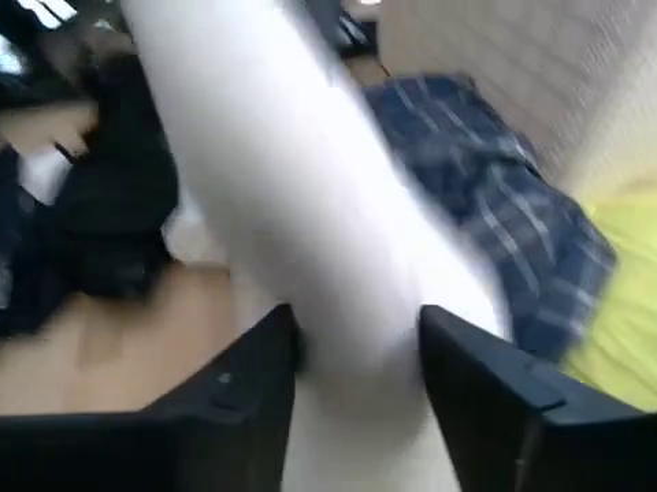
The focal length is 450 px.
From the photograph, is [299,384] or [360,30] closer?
[299,384]

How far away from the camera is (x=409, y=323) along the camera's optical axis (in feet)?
0.348

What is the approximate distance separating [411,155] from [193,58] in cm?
16.9

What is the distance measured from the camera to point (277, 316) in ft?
0.310

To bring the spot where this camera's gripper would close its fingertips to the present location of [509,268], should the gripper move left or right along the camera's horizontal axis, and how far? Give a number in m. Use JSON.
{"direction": "right", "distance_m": 0.085}

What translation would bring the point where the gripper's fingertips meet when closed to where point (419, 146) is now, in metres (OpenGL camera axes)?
(0.041, 0.075, -0.142)

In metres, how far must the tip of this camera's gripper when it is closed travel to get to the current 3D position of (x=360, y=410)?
0.022

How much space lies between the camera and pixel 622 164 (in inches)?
12.43

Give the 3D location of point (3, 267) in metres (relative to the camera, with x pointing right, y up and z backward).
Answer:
(-0.241, -0.016, -0.325)

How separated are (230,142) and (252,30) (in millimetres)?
26

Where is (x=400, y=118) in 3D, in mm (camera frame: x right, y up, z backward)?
(51, 90, -312)

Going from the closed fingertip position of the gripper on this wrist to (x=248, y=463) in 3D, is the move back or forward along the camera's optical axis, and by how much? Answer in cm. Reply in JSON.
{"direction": "back", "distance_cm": 4.9}

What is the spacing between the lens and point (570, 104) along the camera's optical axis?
282mm

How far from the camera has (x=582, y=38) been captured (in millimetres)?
257

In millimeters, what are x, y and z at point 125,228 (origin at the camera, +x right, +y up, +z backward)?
(-152, 13, -330)

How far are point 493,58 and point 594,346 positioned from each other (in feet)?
0.736

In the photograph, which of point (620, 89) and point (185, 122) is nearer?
point (185, 122)

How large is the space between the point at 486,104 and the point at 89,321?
34.9 centimetres

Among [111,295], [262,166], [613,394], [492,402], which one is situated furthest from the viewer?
[111,295]

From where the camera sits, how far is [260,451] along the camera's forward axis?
0.218 ft

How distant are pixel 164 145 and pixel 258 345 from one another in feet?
1.226

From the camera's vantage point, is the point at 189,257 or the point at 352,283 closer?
the point at 352,283

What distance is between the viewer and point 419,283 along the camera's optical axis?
4.32 inches

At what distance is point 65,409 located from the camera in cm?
28.1

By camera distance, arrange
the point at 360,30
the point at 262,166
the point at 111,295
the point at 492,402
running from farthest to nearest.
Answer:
the point at 360,30, the point at 111,295, the point at 262,166, the point at 492,402

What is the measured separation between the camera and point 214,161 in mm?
103

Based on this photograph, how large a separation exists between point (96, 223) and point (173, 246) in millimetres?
58
